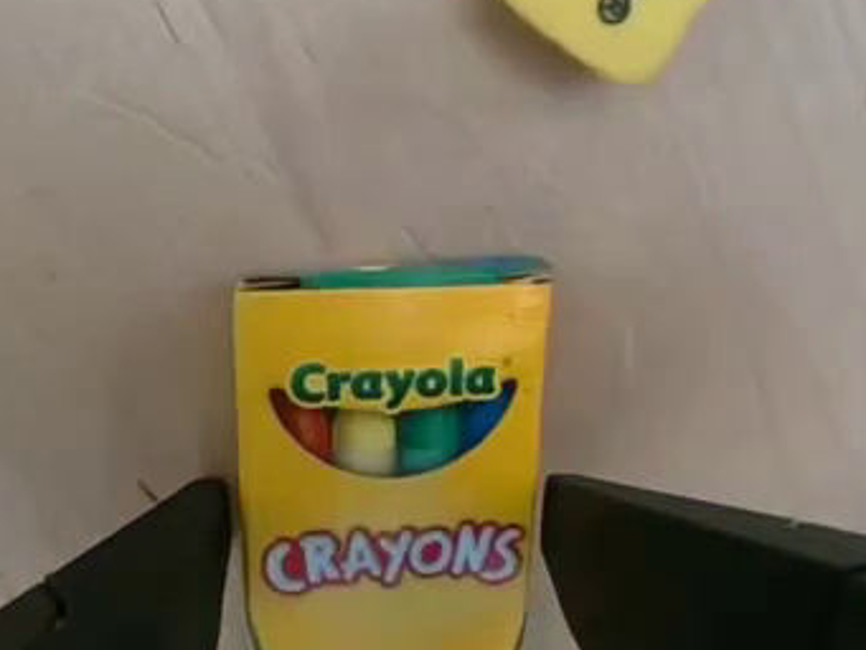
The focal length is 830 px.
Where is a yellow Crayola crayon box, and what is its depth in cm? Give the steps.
Pixel: (389, 354)
Edge pixels: (245, 547), (532, 547)
Apparent span = 532 − 245 = 287 px
True span ≈ 3.4 cm
Distance = focal length × true span ÷ apparent span = 830 × 3.4 ÷ 287 = 9.8 cm
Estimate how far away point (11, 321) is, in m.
0.097
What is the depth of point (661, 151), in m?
0.102
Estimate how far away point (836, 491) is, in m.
0.120
